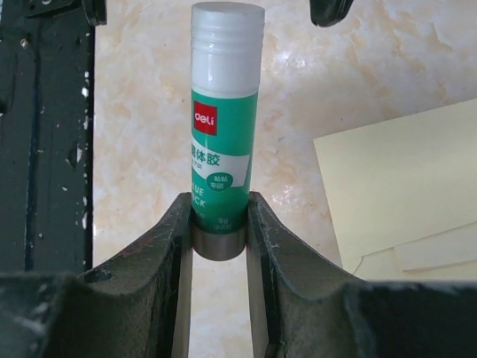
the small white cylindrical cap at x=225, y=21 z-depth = 9.3 centimeters.
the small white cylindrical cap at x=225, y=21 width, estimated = 1.8 centimeters.
